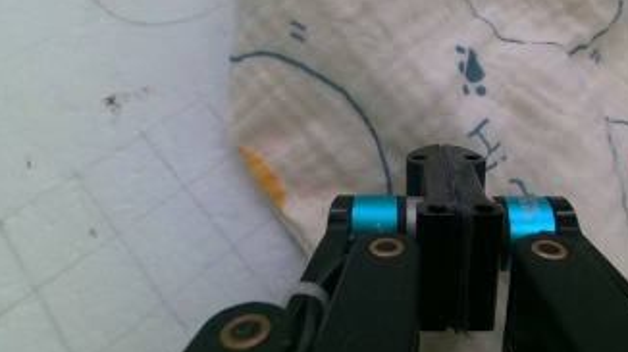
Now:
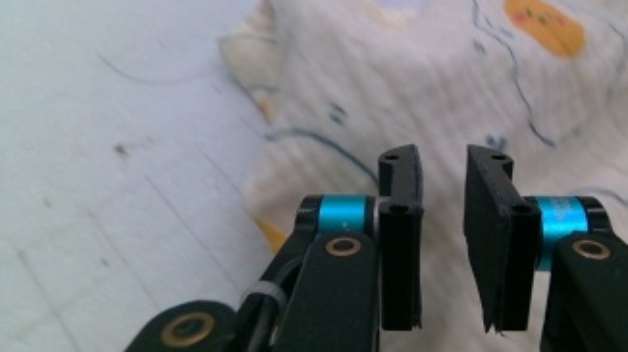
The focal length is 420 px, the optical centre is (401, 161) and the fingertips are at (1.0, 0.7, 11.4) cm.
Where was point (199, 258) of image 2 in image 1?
[200, 228]
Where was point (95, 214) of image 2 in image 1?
[82, 176]
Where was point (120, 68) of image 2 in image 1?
[113, 9]
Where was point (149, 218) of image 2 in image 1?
[144, 180]
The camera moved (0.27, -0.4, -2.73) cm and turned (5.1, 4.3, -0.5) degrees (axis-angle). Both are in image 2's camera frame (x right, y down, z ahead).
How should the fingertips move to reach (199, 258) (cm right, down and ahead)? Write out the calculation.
Match in image 1: (200, 228)
Lens distortion: small
Without the rotation = (200, 228) rotated by (-5.1, -4.3, 0.5) degrees = (155, 269)
Disparity in x = 155 - 199 = -44 px
Pixels from centre = 155 - 401 = -246 px
Depth = (focal length * move right - pixels from centre * move ahead) / disparity = (420 * 0.27 - (-246) * (-2.73)) / (-44) = (113.4 - 671.58) / (-44) = -558.18 / (-44) = 12.7 cm
Right of the camera = (x - centre x) * depth / focal length = (199 - 401) * 12.7 / 420 = -6.1 cm
Down from the camera = (y - centre y) * depth / focal length = (258 - 161) * 12.7 / 420 = 2.9 cm
From the fingertips = (right, down, depth) - fingertips = (-6.1, 2.9, 12.7) - (1.0, 0.7, 11.4) = (-7.1, 2.2, 1.3) cm
Would the fingertips close on that exact spot? no
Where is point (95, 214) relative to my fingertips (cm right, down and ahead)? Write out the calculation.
Match in image 1: (82, 176)
Lens distortion: small
Without the rotation = (82, 176) rotated by (-5.1, -4.3, 0.5) degrees = (26, 213)
Disparity in x = 26 - 95 = -69 px
Pixels from centre = 26 - 401 = -375 px
Depth = (focal length * move right - pixels from centre * move ahead) / disparity = (420 * 0.27 - (-375) * (-2.73)) / (-69) = (113.4 - 1023.75) / (-69) = -910.35 / (-69) = 13.2 cm
Right of the camera: about -9.8 cm
Down from the camera: about 1.7 cm
From the fingertips = (right, down, depth) - fingertips = (-9.8, 1.7, 13.2) - (1.0, 0.7, 11.4) = (-10.8, 1.0, 1.8) cm
Would the fingertips close on that exact spot? no
